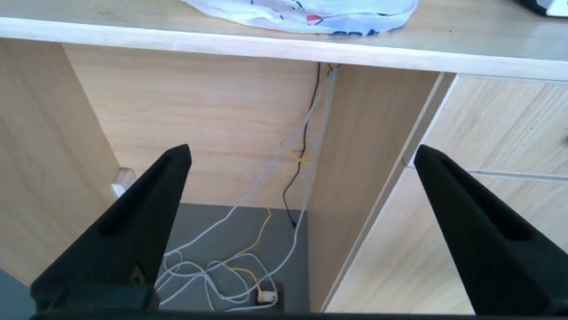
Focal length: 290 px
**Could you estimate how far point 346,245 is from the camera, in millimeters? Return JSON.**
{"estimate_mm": 546}

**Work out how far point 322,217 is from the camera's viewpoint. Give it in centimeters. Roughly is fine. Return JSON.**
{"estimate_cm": 84}

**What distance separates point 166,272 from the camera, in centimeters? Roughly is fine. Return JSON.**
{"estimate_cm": 107}

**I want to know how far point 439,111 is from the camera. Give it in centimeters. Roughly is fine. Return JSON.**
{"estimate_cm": 29}

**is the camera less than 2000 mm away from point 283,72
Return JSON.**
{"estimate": true}

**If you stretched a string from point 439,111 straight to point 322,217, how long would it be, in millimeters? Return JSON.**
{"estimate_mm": 580}

